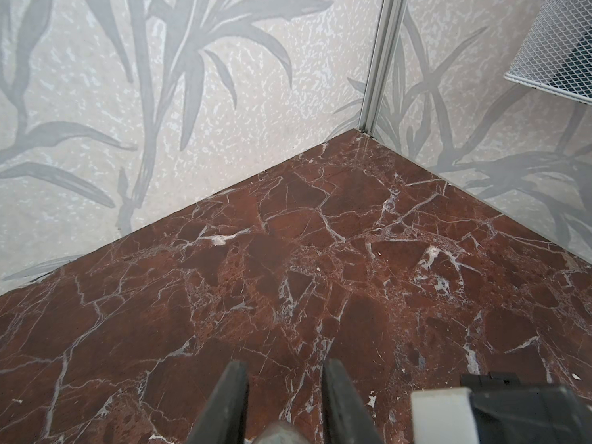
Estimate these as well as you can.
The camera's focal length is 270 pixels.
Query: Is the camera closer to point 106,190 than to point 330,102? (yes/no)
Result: Yes
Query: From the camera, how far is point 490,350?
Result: 33.8 centimetres
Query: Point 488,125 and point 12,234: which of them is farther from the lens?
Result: Point 488,125
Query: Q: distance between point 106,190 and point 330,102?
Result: 48.1 centimetres
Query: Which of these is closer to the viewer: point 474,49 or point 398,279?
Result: Point 398,279
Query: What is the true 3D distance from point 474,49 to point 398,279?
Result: 42.0 centimetres
